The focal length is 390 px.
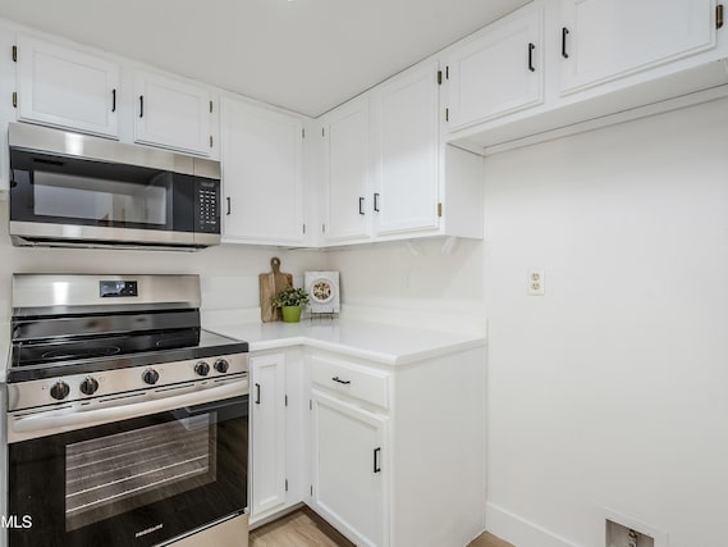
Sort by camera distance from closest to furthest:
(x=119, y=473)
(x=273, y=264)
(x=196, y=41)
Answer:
1. (x=119, y=473)
2. (x=196, y=41)
3. (x=273, y=264)

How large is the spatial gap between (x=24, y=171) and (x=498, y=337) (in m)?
2.14

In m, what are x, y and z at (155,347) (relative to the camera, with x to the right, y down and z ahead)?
(-0.88, 0.31, 1.61)

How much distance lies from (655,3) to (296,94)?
1597 mm

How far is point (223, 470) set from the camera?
1641 millimetres

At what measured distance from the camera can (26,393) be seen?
122cm

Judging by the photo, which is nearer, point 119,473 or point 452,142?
point 119,473

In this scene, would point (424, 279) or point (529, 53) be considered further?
point (424, 279)

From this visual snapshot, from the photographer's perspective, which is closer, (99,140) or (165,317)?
(99,140)

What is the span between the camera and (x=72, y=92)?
5.39 feet

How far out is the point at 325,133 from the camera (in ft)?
8.00

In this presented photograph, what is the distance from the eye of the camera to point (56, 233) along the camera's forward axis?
152cm

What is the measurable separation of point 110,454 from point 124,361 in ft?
1.09

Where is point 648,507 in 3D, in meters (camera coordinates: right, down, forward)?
(1.05, 0.87, 1.49)

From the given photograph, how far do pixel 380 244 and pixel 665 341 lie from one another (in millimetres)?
1478

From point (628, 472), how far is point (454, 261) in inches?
44.6

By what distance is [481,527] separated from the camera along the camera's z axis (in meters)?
1.92

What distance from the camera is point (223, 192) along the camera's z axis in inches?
82.4

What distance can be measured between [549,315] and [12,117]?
240 centimetres

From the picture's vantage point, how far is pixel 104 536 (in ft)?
4.47

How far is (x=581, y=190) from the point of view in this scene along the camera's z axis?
5.48 feet

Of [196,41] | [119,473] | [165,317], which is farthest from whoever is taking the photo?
[165,317]

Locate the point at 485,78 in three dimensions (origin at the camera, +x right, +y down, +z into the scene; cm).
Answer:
(50, -80, 163)
